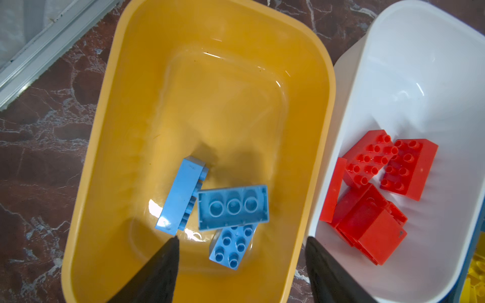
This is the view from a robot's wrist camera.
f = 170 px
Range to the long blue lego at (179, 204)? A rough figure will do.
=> 6 inches
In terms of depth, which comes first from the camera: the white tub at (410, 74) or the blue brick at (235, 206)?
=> The blue brick
